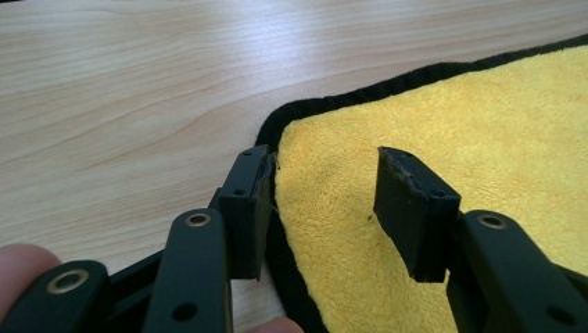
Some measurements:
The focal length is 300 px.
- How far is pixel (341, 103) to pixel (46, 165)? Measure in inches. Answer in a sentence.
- The straight-line distance between pixel (341, 103) and pixel (46, 165) is 5.4 in.
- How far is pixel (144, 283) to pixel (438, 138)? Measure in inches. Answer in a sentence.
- The straight-line distance between pixel (144, 283) and pixel (438, 138) is 5.2 in.
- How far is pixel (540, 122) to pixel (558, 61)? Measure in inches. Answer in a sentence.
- The straight-line distance between pixel (540, 122) and pixel (558, 61) is 2.2 in.
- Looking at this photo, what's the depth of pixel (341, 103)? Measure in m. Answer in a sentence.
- Seen from the camera, pixel (341, 103) lies at a depth of 0.151 m.
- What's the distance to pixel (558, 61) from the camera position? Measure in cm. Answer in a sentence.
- The range from the camera to pixel (558, 61) is 17.2 cm.
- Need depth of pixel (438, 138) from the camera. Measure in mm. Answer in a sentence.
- Measured from the camera, pixel (438, 138) is 141 mm away.
